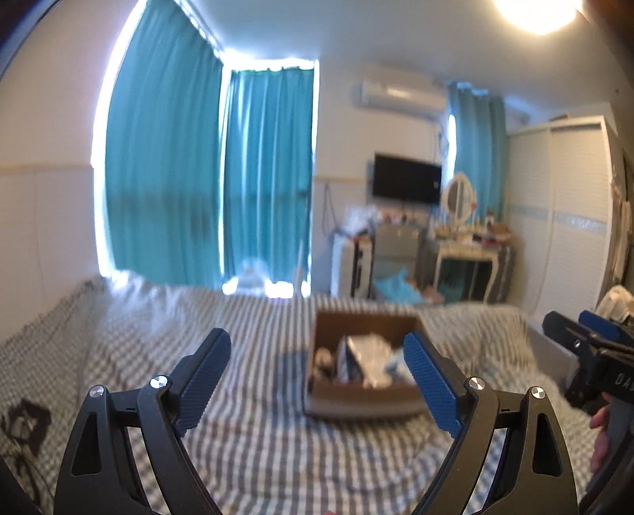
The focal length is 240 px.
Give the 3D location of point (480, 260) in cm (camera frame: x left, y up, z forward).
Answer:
(-173.9, 6.6, 213.2)

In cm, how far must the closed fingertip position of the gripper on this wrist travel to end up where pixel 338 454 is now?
27.7

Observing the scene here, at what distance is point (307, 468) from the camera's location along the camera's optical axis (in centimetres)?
24.9

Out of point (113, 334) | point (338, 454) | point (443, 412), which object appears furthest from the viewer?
point (113, 334)

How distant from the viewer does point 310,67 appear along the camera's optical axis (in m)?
1.92

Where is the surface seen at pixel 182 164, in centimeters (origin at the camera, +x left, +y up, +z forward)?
(95.1, 74.0, 148.0)

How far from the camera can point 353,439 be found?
309 millimetres

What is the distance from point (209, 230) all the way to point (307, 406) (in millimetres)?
2046

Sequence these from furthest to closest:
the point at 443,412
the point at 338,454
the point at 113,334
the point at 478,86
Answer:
1. the point at 478,86
2. the point at 113,334
3. the point at 338,454
4. the point at 443,412

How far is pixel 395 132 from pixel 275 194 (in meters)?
1.34

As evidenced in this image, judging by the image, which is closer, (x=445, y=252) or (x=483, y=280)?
(x=445, y=252)

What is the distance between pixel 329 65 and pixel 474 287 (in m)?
2.83

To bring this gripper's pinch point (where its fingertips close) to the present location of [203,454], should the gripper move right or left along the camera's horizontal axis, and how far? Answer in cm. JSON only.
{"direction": "left", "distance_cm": 16.1}

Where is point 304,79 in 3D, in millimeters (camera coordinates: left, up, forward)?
(104, 1924, 1975)

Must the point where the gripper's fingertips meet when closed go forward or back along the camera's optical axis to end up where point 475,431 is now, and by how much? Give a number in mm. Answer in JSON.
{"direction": "back", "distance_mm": 81}

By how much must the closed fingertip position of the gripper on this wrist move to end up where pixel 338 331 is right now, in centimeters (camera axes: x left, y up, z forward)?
(-5.1, -9.7, 36.0)

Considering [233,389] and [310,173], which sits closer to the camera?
[233,389]

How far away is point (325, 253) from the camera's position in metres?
2.38

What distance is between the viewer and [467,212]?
2.14 metres

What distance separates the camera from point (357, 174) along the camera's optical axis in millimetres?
2169

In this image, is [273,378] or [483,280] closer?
[273,378]

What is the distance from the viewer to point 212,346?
96 mm

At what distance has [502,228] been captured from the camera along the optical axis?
6.367ft

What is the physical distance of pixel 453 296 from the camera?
2006 mm

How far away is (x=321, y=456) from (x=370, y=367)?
0.16 meters

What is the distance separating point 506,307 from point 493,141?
8.442ft

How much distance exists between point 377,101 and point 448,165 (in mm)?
966
